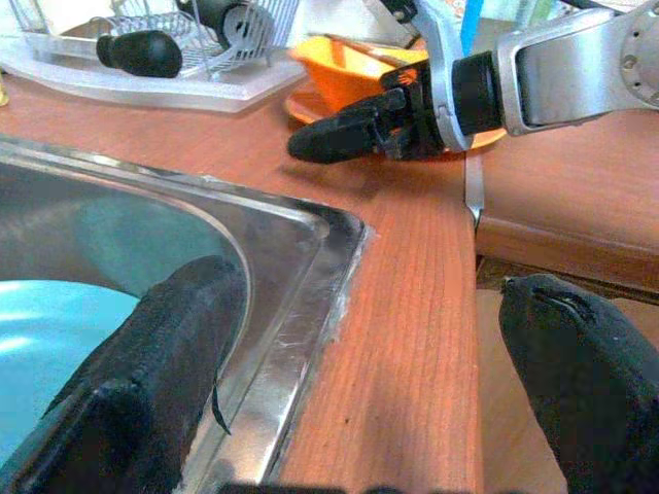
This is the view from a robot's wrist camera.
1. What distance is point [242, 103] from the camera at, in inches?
~16.1 inches
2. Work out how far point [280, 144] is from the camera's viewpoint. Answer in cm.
~35.6 centimeters
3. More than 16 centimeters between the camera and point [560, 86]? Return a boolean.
true
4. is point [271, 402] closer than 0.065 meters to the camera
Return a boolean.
false
